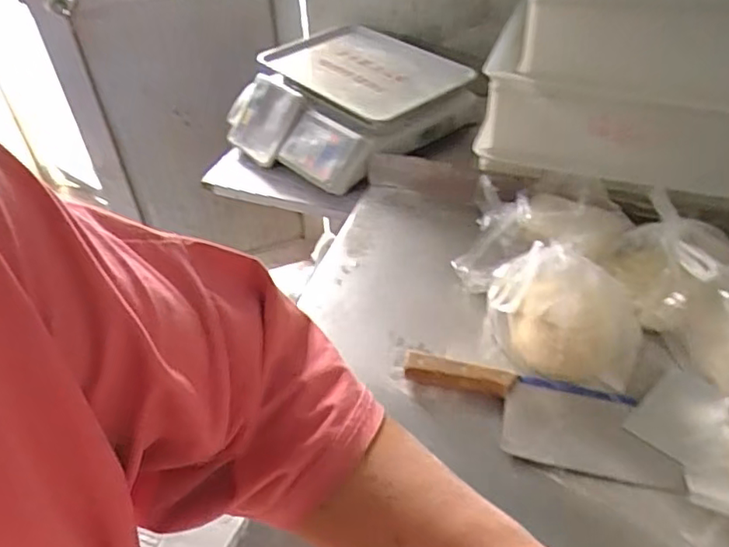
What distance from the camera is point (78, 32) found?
125.9cm

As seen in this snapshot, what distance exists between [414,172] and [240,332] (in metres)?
0.595

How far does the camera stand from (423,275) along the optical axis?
75.0 cm

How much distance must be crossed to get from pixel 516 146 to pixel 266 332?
0.589m

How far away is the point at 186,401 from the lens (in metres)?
0.277

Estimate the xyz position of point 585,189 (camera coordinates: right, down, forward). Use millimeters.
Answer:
(280, -107, 761)

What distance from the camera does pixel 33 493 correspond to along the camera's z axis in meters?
0.210

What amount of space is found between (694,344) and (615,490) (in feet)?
0.665

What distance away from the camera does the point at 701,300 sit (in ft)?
2.055

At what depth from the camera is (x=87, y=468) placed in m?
0.239

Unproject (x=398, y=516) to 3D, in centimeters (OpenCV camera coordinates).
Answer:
(1.6, 11.8, 29.3)

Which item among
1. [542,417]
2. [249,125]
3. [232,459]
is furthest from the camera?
[249,125]

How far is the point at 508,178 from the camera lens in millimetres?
837

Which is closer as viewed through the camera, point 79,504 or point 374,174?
point 79,504

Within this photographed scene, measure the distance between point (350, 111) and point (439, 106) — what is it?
13.9 cm

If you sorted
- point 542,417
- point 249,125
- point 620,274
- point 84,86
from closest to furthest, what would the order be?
point 542,417
point 620,274
point 249,125
point 84,86

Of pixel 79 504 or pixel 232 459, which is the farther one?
pixel 232 459

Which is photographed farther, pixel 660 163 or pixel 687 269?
pixel 660 163

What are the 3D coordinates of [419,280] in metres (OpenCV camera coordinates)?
(0.068, 0.009, 0.745)

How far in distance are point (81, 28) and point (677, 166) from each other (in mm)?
1163

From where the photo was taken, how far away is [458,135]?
37.51 inches

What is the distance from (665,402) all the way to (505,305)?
0.184 m

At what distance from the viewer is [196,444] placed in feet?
0.968
